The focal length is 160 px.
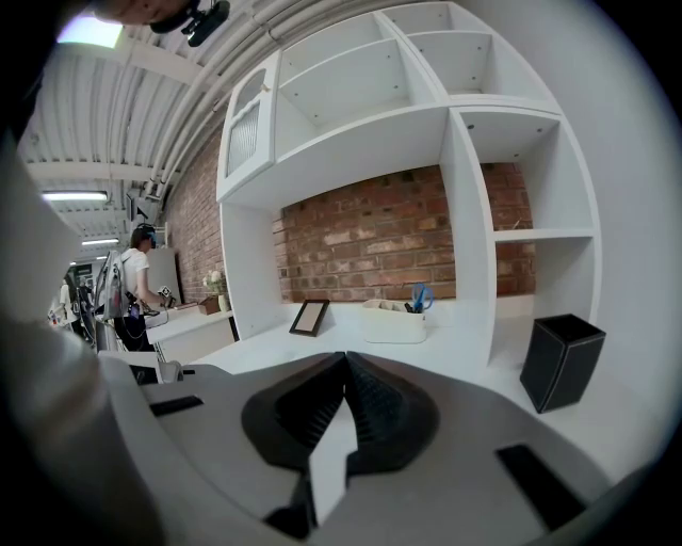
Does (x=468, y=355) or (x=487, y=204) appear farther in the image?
(x=468, y=355)

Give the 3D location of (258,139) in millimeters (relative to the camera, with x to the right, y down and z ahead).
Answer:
(-236, -374, 334)

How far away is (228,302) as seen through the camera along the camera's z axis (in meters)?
1.037

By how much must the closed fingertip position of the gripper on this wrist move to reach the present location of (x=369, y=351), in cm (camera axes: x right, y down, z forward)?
(7.0, 14.1, 27.7)

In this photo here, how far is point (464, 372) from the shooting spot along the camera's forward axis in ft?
0.770

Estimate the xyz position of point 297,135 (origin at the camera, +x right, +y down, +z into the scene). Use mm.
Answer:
(-149, -445, 410)

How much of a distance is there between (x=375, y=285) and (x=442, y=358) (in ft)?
1.120

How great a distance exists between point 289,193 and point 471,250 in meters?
0.568

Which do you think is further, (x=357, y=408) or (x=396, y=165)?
(x=396, y=165)

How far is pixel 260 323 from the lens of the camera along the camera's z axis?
58.5 centimetres

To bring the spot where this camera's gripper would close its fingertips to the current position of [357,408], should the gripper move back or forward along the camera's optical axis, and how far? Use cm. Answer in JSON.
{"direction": "back", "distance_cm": 2.0}

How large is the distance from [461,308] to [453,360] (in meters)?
0.147

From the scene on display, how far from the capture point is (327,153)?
33.0 cm

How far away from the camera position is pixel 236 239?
51.2 cm

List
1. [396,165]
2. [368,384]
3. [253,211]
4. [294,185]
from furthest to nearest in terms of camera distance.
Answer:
[253,211]
[294,185]
[396,165]
[368,384]

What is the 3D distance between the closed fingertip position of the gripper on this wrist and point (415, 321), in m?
0.332

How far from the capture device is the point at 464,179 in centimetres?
23.8

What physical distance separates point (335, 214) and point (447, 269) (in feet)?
1.499

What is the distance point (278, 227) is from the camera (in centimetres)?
75.1

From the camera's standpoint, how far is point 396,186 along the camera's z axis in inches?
19.95

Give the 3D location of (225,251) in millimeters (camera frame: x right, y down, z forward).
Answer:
(-405, -81, 473)

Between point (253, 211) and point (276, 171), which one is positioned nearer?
point (276, 171)

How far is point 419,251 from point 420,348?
1.019ft

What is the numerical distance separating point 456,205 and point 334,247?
1.469 feet

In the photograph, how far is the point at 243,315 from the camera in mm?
520

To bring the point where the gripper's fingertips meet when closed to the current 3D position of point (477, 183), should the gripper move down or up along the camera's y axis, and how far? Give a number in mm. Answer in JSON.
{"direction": "up", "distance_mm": 198}

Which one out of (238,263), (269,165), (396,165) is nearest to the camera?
(269,165)
